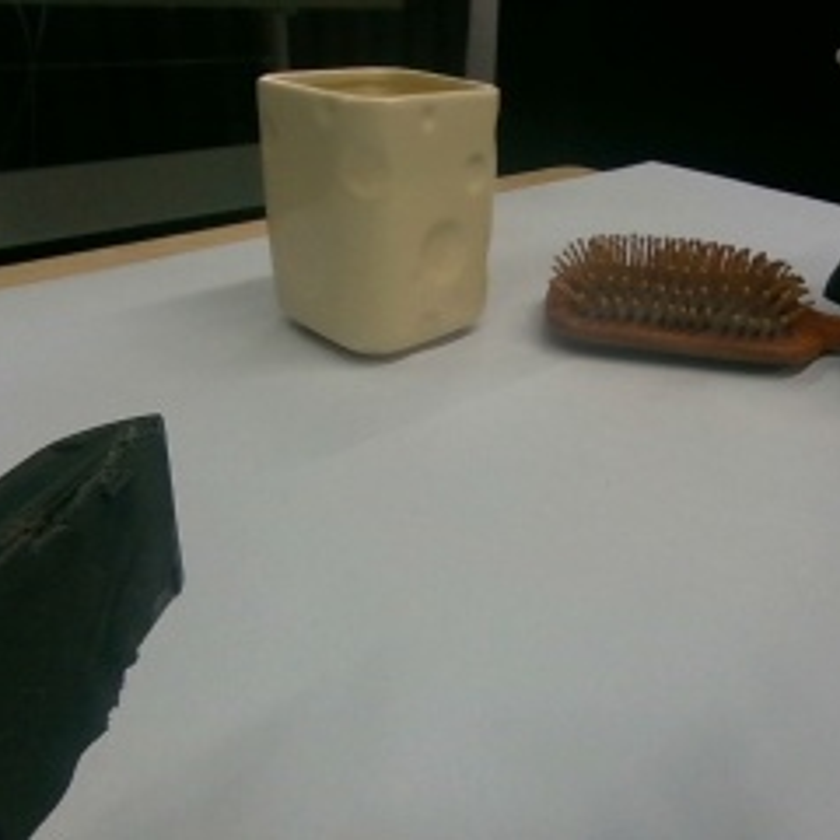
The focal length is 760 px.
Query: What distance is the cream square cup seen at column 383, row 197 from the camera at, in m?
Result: Depth: 0.299m.
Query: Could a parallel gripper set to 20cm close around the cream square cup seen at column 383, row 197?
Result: Yes
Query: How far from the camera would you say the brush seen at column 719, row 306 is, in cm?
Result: The depth is 34.2cm.
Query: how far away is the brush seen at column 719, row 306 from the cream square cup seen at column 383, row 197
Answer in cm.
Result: roughly 15.6cm
